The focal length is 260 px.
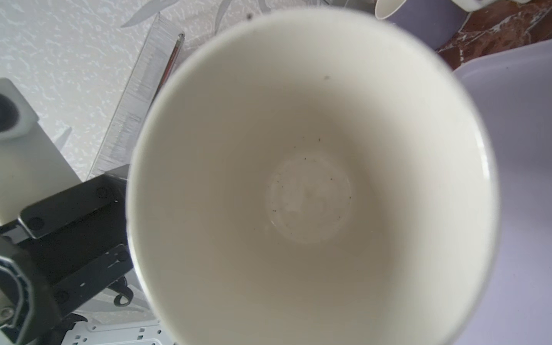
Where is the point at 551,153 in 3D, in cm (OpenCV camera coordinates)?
(22.4, -1.4, 19.3)

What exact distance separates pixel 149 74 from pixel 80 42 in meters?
0.14

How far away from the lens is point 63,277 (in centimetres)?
17.9

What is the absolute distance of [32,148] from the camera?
7.44 inches

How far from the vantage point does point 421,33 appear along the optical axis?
0.34m

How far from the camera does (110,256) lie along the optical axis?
192 millimetres

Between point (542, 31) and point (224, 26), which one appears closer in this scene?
point (542, 31)

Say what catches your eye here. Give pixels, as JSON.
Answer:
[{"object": "mug", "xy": [310, 201]}]

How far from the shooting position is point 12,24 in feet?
1.90

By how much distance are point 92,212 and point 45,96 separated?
1.869 ft

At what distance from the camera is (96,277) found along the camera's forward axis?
0.19m

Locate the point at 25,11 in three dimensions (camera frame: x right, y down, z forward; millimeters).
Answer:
(-488, -293, 584)

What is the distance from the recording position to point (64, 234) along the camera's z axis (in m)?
0.19

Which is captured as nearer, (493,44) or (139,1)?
(493,44)

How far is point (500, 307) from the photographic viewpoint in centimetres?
18.5

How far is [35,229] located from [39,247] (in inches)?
0.49

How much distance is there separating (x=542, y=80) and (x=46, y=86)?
2.694 feet

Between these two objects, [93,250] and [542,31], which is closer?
[93,250]
